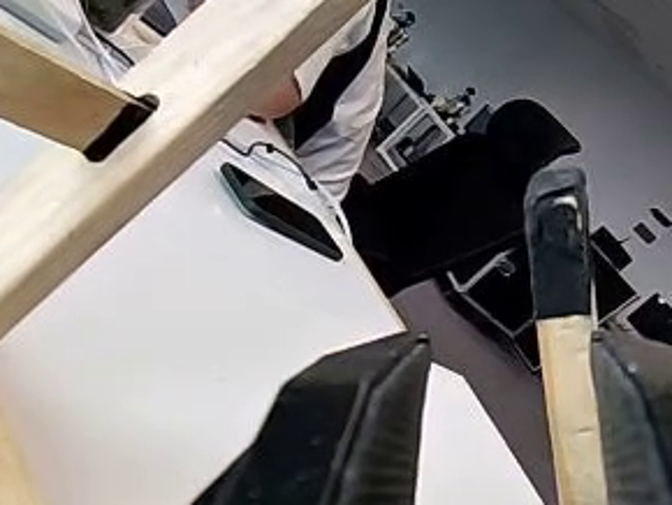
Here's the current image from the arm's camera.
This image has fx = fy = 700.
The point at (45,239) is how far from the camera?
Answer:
26.8 cm
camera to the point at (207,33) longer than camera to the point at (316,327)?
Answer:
no
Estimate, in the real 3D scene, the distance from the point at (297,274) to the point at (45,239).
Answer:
44.1 cm
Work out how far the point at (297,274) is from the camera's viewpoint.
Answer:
70.4 cm
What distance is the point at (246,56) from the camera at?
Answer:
26.5 cm
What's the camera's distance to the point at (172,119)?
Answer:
26.7 cm
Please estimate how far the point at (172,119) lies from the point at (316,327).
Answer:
38.7 cm
